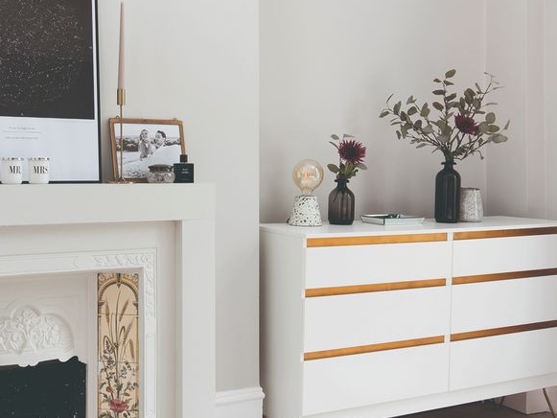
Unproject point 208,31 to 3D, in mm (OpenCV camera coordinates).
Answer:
(-253, -636, 2803)

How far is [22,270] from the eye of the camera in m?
2.29

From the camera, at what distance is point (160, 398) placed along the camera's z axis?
2.54m

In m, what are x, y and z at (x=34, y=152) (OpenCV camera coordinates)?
(-0.77, -0.18, 2.44)

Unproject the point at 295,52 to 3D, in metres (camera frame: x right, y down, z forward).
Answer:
(0.07, -0.67, 3.36)

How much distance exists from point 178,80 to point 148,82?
4.6 inches

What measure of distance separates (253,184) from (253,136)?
7.1 inches

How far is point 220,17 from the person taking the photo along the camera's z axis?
2.83 meters

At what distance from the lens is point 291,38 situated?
3.36 metres

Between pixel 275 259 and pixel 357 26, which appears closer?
pixel 275 259

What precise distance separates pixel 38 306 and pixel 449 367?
1.57 m

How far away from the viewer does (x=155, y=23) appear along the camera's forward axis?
8.86 ft

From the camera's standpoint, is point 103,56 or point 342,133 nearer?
point 103,56

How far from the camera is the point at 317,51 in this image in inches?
135

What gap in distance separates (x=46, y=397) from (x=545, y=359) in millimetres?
2048

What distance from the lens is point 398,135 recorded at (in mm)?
3493

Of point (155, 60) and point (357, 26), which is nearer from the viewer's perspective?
point (155, 60)

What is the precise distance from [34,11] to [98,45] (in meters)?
0.23

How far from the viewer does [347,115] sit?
138 inches

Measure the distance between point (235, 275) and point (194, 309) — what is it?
0.33 metres

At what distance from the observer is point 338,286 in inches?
109
